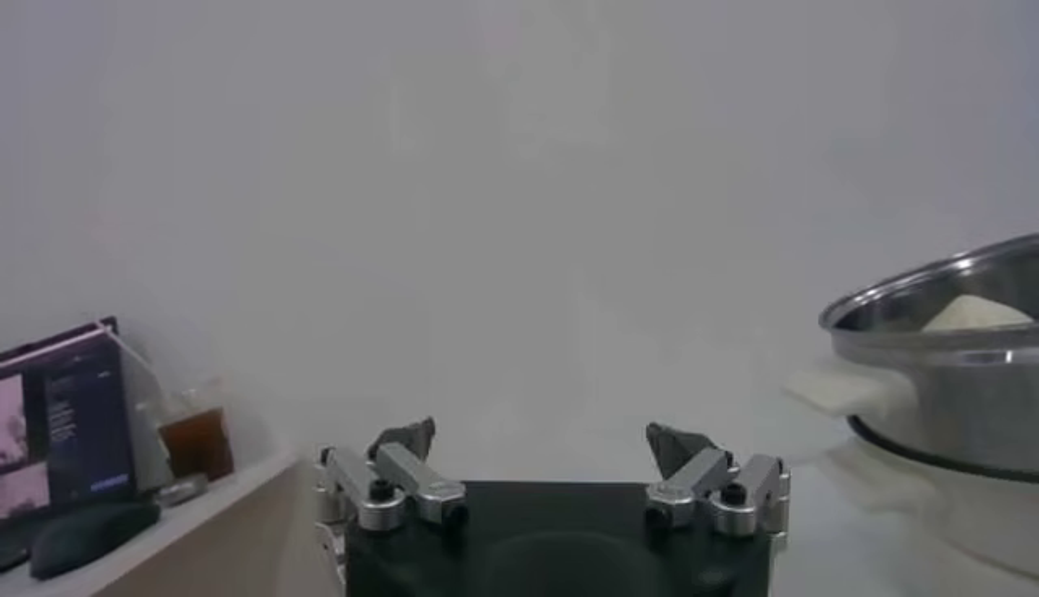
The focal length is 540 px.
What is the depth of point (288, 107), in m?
0.693
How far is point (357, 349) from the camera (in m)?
0.702
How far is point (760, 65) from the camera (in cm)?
62.8
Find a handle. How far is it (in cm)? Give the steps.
Pixel: (846, 388)
Endpoints: (791, 378), (915, 405)
Size in the image = sqrt((915 - 791)^2 + (405 - 378)^2) = 127 px
Physical size ≈ 7.2 cm
Depth = focal length * physical size / size in the image = 540 * 7.2 / 127 = 30.6 cm
